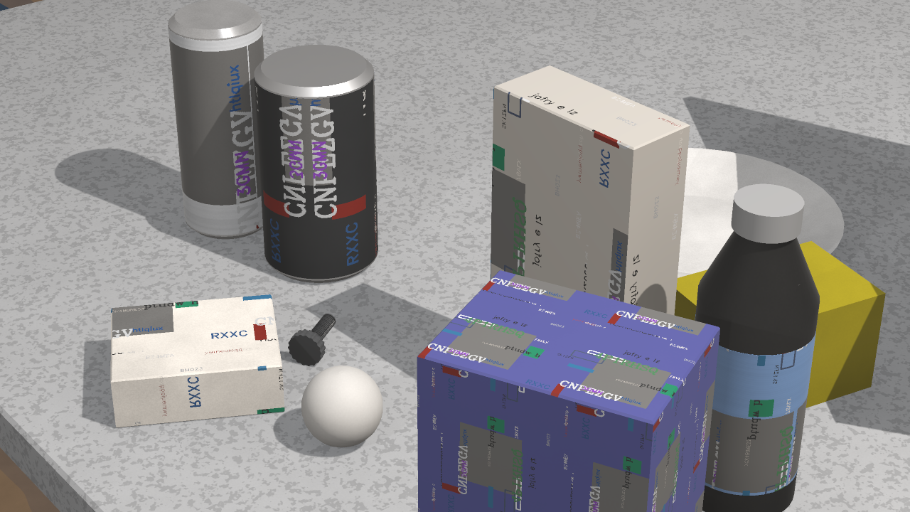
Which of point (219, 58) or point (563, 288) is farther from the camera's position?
point (219, 58)

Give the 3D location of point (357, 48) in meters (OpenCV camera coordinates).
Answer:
(-0.073, -0.155, 1.252)

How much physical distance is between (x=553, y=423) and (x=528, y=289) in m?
0.070

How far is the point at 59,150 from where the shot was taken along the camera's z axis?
43.38 inches

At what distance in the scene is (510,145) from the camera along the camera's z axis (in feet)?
2.604

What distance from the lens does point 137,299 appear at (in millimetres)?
940

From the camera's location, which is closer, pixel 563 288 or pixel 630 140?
pixel 563 288

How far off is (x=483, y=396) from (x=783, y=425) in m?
0.214

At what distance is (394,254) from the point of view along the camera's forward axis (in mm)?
986

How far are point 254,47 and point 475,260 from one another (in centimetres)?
17.7

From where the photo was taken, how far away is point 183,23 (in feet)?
3.085

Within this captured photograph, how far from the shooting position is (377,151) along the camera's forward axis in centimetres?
110.3

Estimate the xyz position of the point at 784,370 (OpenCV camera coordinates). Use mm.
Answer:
(144, 50, 734)

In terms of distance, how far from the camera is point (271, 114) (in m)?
0.908

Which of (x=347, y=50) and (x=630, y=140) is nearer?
(x=630, y=140)

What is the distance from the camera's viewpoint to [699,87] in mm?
1193

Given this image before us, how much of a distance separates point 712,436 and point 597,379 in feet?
0.637

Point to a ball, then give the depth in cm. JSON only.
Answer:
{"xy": [342, 406], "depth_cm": 79.7}
